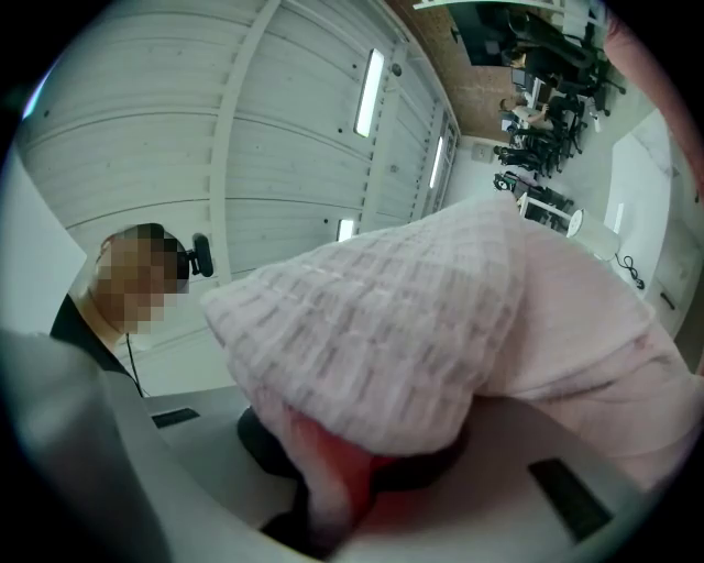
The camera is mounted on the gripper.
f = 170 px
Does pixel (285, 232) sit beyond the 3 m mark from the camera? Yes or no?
No
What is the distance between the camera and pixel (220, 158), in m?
Around 1.06 m
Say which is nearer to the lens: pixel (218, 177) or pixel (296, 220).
Pixel (218, 177)
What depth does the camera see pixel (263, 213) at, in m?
Around 1.79 m
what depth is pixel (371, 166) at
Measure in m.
Around 2.68 m
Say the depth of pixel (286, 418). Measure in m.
Around 0.07 m
